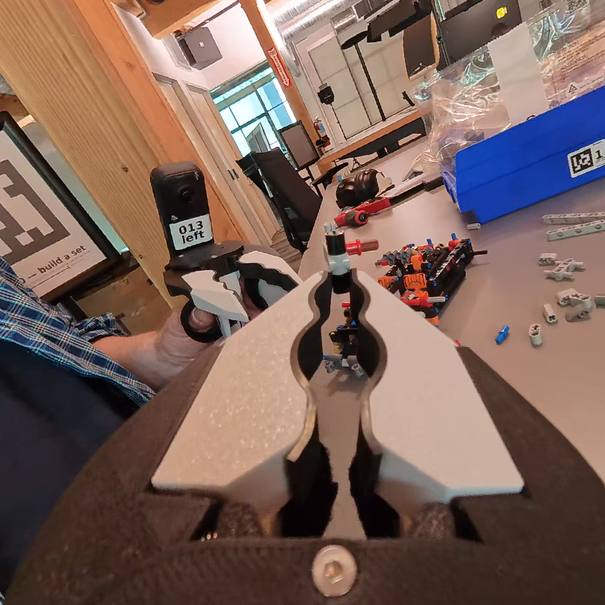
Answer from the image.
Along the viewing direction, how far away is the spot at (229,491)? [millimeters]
About 64 mm from the camera.
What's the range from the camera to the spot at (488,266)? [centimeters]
Around 37.9 cm.
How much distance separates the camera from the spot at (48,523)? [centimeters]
The depth is 6.1 cm.
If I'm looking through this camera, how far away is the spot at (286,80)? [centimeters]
Its depth is about 483.2 cm.
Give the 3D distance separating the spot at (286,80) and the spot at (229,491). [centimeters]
approx 552.9 cm
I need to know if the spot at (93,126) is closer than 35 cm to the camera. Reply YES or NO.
NO.
